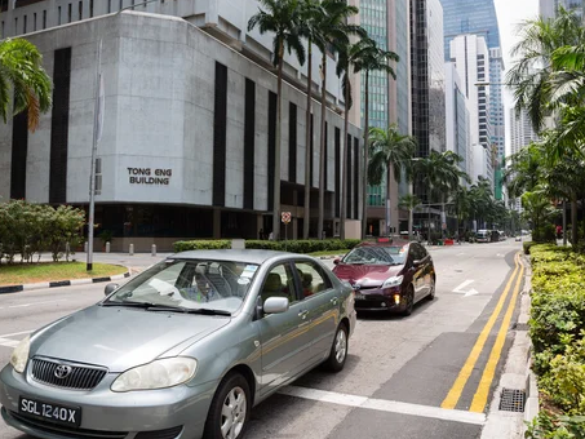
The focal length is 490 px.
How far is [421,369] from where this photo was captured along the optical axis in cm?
604

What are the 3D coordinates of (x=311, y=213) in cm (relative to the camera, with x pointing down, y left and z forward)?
(-76, -256, 6346)

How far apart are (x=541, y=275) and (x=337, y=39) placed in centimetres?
3272

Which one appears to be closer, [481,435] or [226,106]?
[481,435]

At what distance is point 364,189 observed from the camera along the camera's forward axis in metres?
46.6

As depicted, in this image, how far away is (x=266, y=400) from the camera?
4851mm

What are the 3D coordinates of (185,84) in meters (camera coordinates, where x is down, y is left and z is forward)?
(-9.70, 7.65, 35.76)

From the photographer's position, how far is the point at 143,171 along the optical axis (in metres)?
34.7

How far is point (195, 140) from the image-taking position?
36558 mm

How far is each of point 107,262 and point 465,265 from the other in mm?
17815

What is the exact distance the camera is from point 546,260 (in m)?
14.9

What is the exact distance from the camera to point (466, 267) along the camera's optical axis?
2273 centimetres

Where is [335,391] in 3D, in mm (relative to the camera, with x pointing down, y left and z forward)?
(1808, -452, 5162)

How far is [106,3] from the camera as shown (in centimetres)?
4419

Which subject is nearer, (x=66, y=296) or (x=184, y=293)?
(x=184, y=293)

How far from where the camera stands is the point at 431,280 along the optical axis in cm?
1185

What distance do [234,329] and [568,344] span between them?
3257 millimetres

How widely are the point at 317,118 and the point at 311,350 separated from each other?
52.2 metres

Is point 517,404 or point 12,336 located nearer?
point 517,404

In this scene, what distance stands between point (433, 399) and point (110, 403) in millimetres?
3214

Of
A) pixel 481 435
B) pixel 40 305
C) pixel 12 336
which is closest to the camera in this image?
pixel 481 435

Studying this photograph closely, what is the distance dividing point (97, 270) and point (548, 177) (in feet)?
58.8

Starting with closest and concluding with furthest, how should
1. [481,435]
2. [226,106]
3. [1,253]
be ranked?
1. [481,435]
2. [1,253]
3. [226,106]
